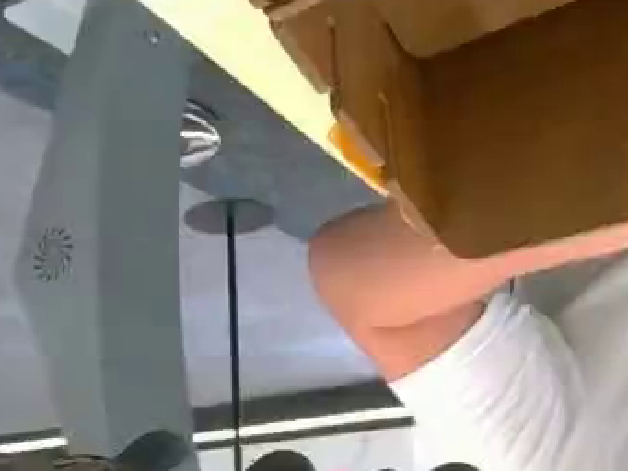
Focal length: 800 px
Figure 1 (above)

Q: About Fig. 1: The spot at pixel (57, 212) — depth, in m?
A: about 1.28 m
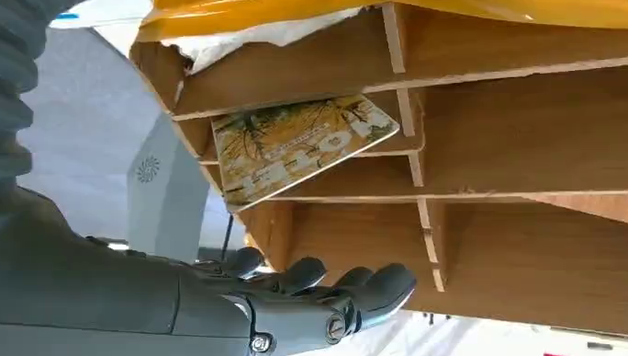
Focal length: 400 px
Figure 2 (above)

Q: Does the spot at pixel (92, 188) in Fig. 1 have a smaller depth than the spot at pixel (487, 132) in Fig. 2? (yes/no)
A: no
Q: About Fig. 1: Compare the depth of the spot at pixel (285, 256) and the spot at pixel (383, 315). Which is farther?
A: the spot at pixel (285, 256)
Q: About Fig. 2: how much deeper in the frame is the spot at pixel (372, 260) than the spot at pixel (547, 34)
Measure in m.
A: about 0.12 m
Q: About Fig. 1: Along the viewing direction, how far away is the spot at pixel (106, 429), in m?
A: about 1.11 m
